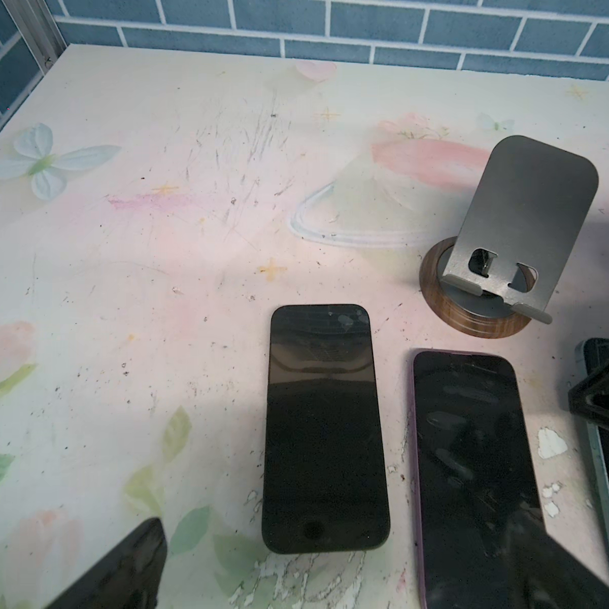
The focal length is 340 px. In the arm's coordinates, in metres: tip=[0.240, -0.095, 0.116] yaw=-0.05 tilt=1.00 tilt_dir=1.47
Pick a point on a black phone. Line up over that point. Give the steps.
Black phone: at (326, 496)
Where the gripper would land: (312, 541)
Offset right in the image ≈ 0.008 m
Offset up in the image ≈ 0.021 m
Image right, in the arm's axes = (cos(yaw), sin(yaw)) = (cos(-0.05), sin(-0.05)) = (0.999, -0.050)
Image up, in the arm's axes = (-sin(yaw), cos(yaw)) = (0.050, 0.999)
Move = offset right × image right + offset up × image up = 0.008 × (0.999, -0.050) + 0.021 × (0.050, 0.999) = (0.009, 0.021) m
New position = tip + move = (0.240, -0.095) + (0.009, 0.021) = (0.249, -0.074) m
Distance to move = √(0.009² + 0.021²) = 0.023 m
Lined up before moving (within 0.02 m)? 0.023 ≥ 0.02, so no
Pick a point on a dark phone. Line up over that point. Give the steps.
Dark phone: at (474, 468)
Where the gripper would land: (312, 541)
Offset right in the image ≈ 0.099 m
Offset up in the image ≈ 0.036 m
Image right, in the arm's axes = (cos(yaw), sin(yaw)) = (cos(-0.05), sin(-0.05)) = (0.999, -0.050)
Image up, in the arm's axes = (-sin(yaw), cos(yaw)) = (0.050, 0.999)
Move = offset right × image right + offset up × image up = 0.099 × (0.999, -0.050) + 0.036 × (0.050, 0.999) = (0.101, 0.031) m
New position = tip + move = (0.240, -0.095) + (0.101, 0.031) = (0.341, -0.064) m
Distance to move = √(0.101² + 0.031²) = 0.106 m
Lined up before moving (within 0.02 m)? 0.106 ≥ 0.02, so no
